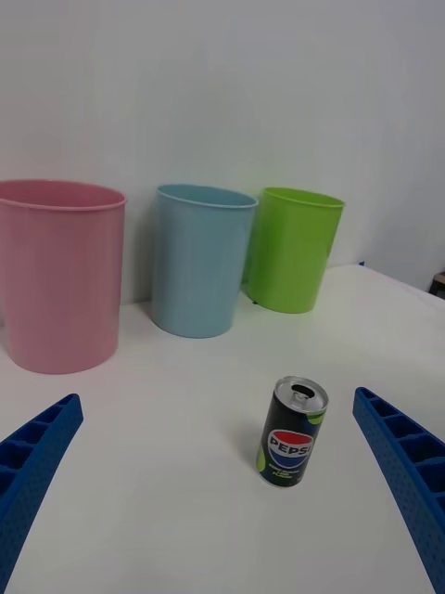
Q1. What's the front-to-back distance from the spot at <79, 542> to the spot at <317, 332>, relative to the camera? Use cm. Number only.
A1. 38.7

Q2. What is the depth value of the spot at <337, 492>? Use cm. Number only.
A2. 37.2

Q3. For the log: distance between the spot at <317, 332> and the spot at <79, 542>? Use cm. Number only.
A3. 50.9

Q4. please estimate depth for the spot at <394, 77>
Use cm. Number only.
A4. 83.3

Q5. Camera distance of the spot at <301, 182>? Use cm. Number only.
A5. 81.4

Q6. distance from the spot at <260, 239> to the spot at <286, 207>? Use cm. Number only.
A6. 9.3

